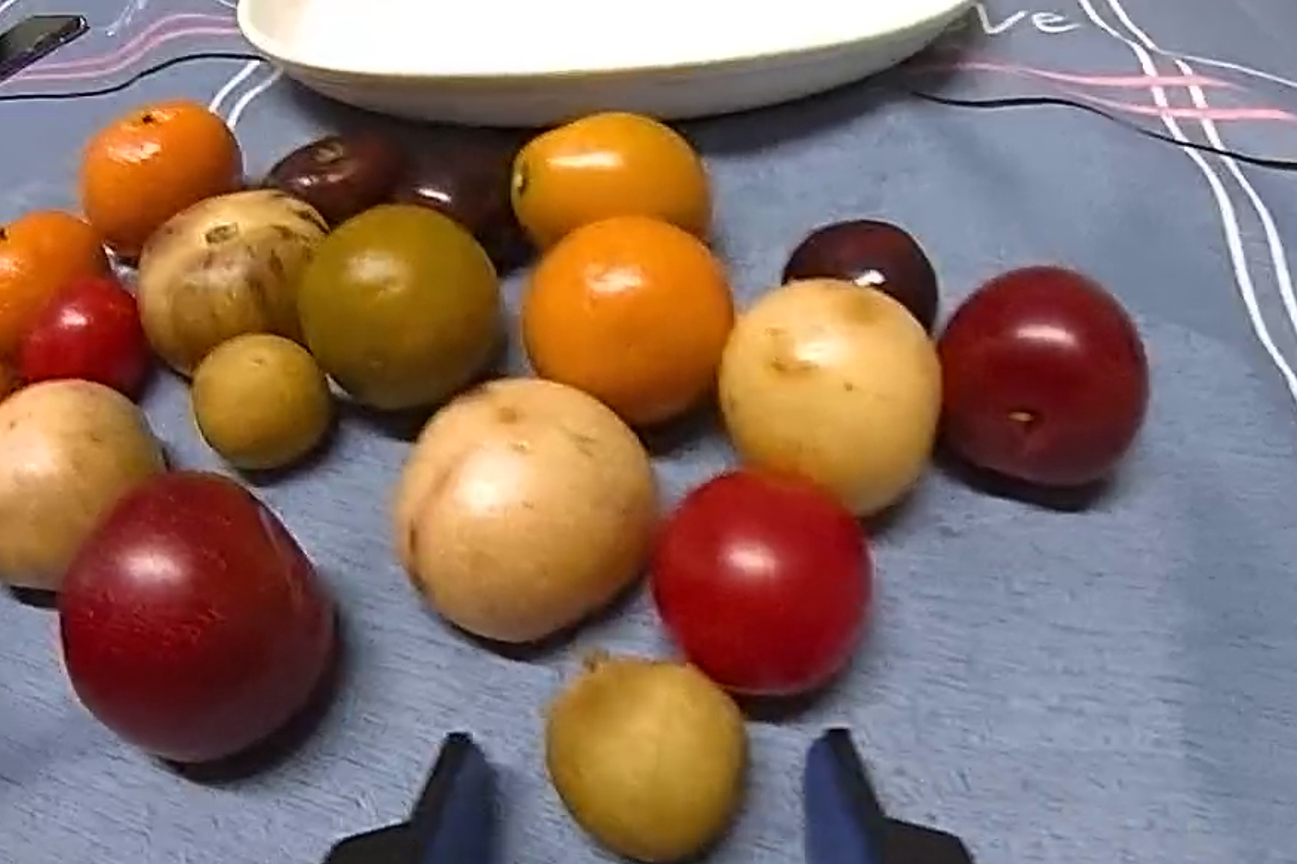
Of the pale round fruit at 830,377 and the red tomato at 89,331, the lower depth value goes to the pale round fruit.
The dark red round fruit at 765,578 has a width of 0.029 metres.
